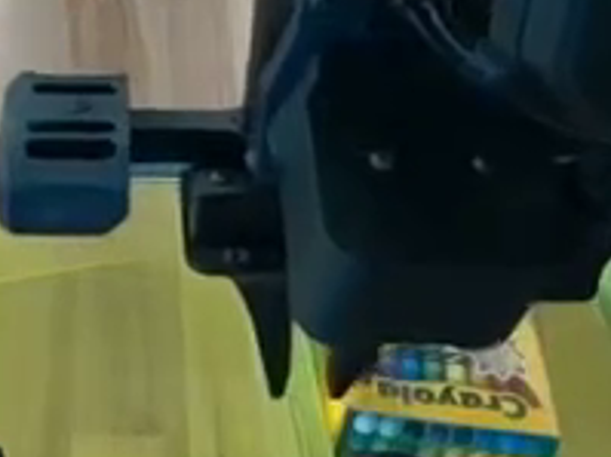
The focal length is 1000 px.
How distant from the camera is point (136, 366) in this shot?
38.1 cm

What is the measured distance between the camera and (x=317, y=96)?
205mm

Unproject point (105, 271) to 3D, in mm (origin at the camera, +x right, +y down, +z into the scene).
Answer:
(-84, 18, 410)

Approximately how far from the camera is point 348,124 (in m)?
0.20

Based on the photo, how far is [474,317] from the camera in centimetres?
20.2

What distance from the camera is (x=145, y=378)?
1.239 feet

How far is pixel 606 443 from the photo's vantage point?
382 millimetres

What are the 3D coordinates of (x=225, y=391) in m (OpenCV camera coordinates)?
(-0.031, 0.062, 0.379)

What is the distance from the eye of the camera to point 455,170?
8.07 inches

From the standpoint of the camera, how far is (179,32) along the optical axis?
520 millimetres

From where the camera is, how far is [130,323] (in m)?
0.39
